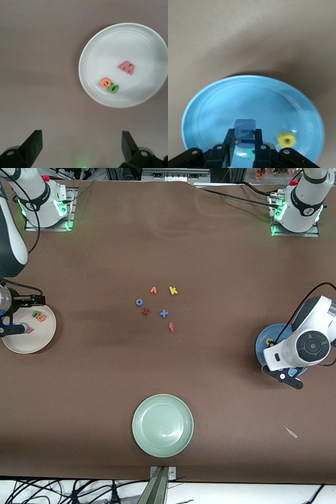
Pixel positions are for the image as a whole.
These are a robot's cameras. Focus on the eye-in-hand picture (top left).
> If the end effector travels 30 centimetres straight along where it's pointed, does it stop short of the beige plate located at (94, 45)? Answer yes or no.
No
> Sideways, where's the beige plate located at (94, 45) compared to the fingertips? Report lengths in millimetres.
Right: 18 millimetres
